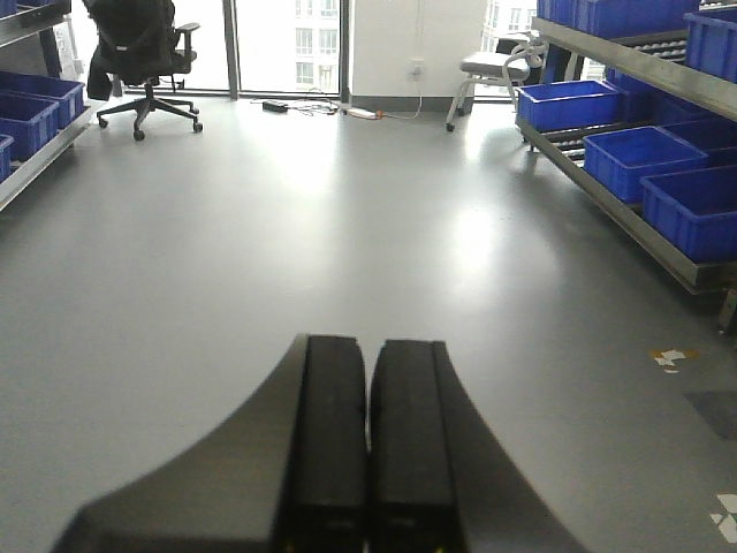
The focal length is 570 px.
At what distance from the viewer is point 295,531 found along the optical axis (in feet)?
0.26

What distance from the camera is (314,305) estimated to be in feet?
6.07

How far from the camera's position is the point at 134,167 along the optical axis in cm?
285.2

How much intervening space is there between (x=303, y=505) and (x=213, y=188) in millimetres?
2684

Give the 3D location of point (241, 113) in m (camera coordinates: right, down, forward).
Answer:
(-0.756, -0.917, 3.772)

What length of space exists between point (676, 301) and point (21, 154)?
2.48 meters

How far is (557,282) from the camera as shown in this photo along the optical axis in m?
2.04

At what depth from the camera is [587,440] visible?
55.18 inches

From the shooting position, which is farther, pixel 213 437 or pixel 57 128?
pixel 57 128

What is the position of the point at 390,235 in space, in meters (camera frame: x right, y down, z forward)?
(0.137, -0.072, 2.312)

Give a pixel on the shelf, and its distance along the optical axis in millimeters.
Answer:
(630, 69), 2108 millimeters

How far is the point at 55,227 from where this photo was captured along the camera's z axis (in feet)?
7.42

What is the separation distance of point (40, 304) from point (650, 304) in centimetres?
196.5

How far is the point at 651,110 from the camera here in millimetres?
2876

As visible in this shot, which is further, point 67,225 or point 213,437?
point 67,225

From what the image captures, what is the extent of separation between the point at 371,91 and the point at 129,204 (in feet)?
6.58

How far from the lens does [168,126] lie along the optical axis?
3460 mm

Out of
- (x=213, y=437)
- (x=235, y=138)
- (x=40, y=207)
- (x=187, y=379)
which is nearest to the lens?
(x=213, y=437)
